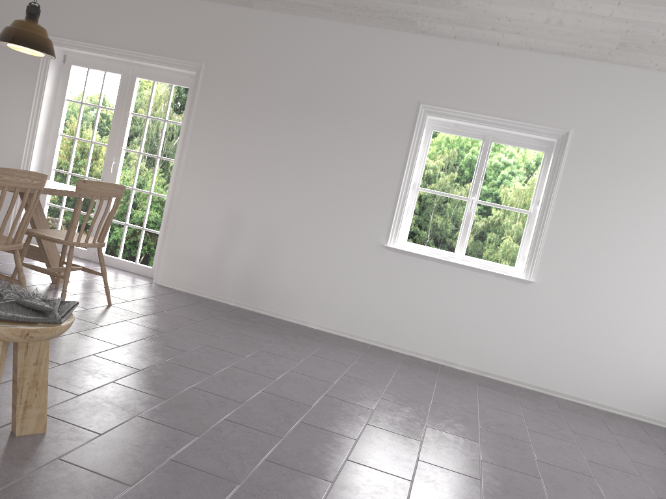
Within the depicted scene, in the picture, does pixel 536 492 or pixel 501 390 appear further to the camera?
pixel 501 390

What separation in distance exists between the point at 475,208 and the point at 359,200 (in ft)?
3.24

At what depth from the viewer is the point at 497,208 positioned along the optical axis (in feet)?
16.0

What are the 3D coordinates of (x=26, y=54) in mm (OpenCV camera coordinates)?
(-3033, -1927, 5705)

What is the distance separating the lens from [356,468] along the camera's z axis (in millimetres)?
2517

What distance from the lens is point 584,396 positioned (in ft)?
15.0

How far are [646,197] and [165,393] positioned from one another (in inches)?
148

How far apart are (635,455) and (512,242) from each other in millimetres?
1889

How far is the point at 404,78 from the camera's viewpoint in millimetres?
4843

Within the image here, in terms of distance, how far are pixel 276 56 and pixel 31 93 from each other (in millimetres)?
2555

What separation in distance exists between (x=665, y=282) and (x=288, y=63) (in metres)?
3.55

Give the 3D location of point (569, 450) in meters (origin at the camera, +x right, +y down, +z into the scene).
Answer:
(1.39, 1.18, 3.39)

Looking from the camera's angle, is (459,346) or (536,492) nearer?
(536,492)

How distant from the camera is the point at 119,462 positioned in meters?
2.12

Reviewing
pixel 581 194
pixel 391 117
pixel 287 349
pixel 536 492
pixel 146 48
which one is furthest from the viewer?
pixel 146 48

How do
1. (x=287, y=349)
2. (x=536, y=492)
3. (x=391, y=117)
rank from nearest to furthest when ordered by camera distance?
1. (x=536, y=492)
2. (x=287, y=349)
3. (x=391, y=117)

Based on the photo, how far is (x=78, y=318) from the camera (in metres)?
3.77

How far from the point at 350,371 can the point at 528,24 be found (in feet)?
9.67

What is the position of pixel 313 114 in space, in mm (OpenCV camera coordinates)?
(-173, -1184, 5036)

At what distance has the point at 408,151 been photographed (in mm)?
4839

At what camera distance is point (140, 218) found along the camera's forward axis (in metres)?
5.69

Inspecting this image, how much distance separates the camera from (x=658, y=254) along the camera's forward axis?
4.42 metres

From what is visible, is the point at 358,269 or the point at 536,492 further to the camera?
the point at 358,269
